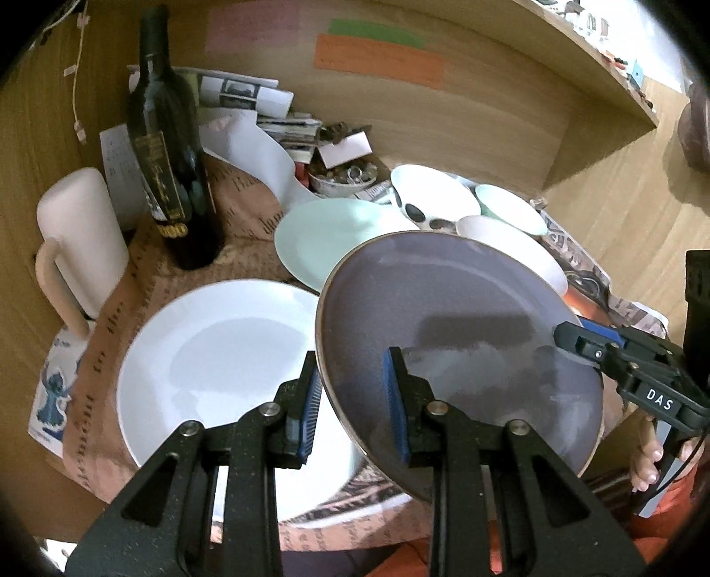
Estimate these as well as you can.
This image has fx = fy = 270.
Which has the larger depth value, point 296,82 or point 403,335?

point 296,82

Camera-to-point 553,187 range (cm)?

45.5

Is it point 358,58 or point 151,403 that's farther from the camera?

point 358,58

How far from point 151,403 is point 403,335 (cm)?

18.6

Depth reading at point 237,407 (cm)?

17.0

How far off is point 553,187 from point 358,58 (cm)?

47.6

